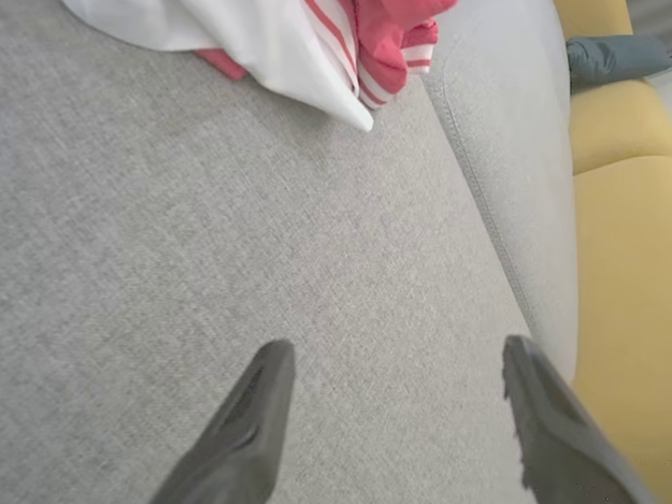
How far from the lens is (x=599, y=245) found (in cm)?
119.1

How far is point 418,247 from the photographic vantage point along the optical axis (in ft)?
0.919

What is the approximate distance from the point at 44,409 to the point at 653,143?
1.821 meters

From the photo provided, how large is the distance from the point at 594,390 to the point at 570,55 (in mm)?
1863

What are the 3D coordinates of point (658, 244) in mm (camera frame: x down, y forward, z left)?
(-20, 1080, -701)

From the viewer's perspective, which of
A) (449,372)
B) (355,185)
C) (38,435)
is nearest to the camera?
(38,435)

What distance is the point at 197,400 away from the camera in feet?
0.482

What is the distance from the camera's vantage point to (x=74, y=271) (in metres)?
0.132

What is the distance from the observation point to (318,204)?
214mm

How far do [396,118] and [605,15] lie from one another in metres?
2.593

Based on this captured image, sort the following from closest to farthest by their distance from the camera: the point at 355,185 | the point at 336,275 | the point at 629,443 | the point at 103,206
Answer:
the point at 103,206 < the point at 336,275 < the point at 355,185 < the point at 629,443

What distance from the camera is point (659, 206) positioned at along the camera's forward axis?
1.210 m

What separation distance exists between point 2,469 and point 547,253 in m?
0.709

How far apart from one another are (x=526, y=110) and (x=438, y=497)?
2.415 ft

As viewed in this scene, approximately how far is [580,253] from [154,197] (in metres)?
1.210

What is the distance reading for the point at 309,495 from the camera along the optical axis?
168 mm

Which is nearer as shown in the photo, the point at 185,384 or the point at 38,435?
the point at 38,435

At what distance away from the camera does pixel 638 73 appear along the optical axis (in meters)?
2.157

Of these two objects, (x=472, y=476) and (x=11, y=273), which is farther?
(x=472, y=476)

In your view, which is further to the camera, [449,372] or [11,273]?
[449,372]

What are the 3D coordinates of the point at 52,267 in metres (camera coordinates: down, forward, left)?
(0.004, 0.128, 0.065)

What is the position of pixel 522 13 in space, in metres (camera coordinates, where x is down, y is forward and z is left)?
(-0.558, 1.244, -0.436)

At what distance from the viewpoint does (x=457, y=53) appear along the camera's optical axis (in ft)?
2.198
